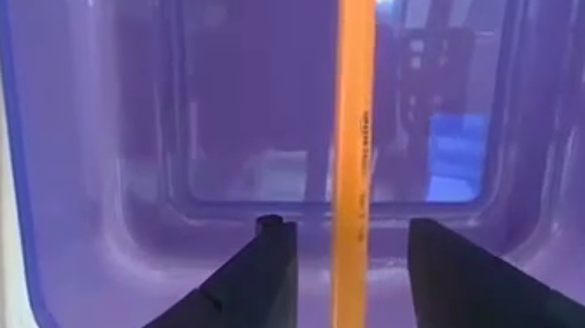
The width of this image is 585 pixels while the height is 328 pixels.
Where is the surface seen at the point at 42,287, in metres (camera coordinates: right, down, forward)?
(-0.051, 0.025, 0.119)

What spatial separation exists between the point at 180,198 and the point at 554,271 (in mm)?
103

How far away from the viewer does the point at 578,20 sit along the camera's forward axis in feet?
0.46

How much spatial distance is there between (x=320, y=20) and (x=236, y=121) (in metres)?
0.03

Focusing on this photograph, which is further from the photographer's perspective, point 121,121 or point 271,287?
point 121,121

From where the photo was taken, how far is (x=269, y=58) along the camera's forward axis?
14.2cm

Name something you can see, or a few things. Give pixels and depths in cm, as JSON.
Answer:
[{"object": "orange pencil", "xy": [350, 86], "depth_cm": 9.7}]

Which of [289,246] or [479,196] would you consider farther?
[479,196]

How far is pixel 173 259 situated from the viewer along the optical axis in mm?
152

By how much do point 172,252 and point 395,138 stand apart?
67mm

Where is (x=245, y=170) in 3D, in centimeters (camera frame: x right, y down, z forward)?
(-1.2, 0.1, 15.1)

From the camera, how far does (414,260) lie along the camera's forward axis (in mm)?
100

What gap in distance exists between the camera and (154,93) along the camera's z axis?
14.3 cm

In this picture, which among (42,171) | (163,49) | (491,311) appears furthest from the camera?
(163,49)

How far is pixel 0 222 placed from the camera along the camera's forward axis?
0.510 feet

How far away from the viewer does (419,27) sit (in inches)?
5.54

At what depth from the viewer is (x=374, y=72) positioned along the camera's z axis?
14.4 cm
